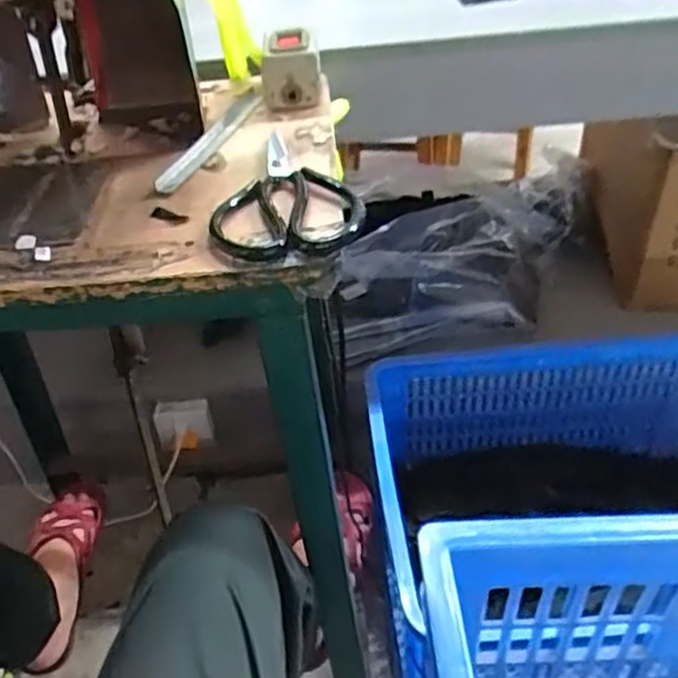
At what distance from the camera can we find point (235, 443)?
1124 mm

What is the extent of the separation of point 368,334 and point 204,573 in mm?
674

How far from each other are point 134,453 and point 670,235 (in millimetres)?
909

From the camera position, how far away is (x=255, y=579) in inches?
18.54

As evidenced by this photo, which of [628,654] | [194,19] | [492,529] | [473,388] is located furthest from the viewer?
[473,388]

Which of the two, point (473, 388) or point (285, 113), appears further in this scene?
point (473, 388)

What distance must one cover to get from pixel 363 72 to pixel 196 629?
59.7cm

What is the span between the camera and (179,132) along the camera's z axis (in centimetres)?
59.9

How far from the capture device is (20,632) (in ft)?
2.37

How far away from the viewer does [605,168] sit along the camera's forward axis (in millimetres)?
1280

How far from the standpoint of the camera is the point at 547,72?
0.84m

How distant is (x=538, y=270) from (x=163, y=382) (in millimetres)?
643

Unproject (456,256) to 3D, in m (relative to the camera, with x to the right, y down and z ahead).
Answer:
(0.182, -0.130, 1.095)

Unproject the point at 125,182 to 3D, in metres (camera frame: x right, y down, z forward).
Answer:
(-0.171, -0.126, 0.543)

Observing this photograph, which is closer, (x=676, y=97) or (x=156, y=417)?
(x=676, y=97)

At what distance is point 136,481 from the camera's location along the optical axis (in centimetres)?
125.6

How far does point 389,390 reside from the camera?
1.03 metres

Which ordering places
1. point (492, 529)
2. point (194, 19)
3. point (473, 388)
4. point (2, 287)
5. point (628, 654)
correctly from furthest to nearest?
point (473, 388) > point (194, 19) > point (628, 654) > point (492, 529) > point (2, 287)

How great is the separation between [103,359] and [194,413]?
0.16 m

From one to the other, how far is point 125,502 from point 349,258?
0.61 m

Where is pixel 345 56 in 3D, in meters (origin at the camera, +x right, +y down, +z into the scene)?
(0.007, -0.316, 0.764)

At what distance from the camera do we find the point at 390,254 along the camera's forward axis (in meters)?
1.08

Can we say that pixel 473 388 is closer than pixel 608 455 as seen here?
Yes
